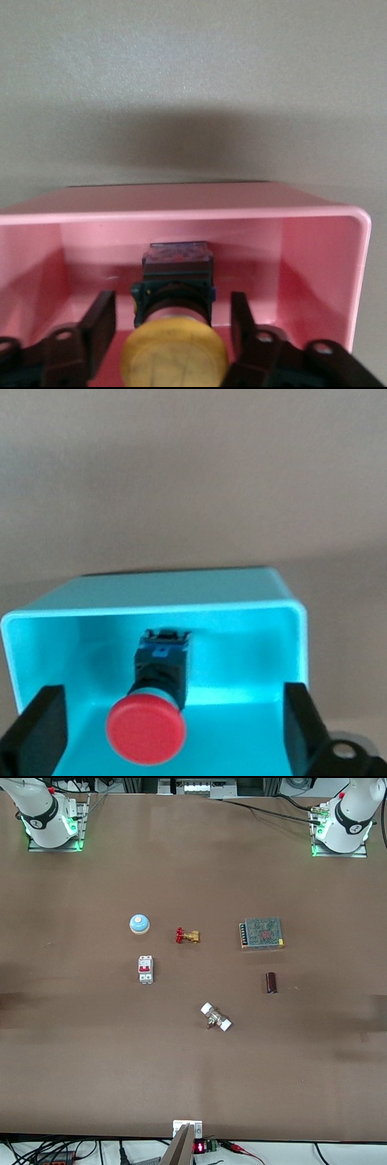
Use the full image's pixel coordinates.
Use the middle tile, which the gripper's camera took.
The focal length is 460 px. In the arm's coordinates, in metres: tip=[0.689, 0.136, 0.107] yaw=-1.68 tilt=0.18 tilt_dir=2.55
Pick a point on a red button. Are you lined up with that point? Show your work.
Red button: at (143, 729)
Where the gripper would land: (203, 584)
Gap right in the picture ≈ -0.022 m
Gap up in the picture ≈ -0.044 m
Picture right, in the arm's axes = (cos(yaw), sin(yaw)) = (cos(-1.68), sin(-1.68)) = (-0.109, -0.994)
Picture up, in the arm's axes = (-sin(yaw), cos(yaw)) = (0.994, -0.109)
Move = gap right · picture right + gap up · picture up = -0.022 · (-0.109, -0.994) + (-0.044) · (0.994, -0.109) = (-0.041, 0.027) m
Target = tip + move = (0.689, 0.136) + (-0.041, 0.027) = (0.648, 0.163) m
Length of the move = √((-0.041)² + 0.027²) = 0.049 m
Lined up (within 0.02 m)? 0.049 ≥ 0.02, so no
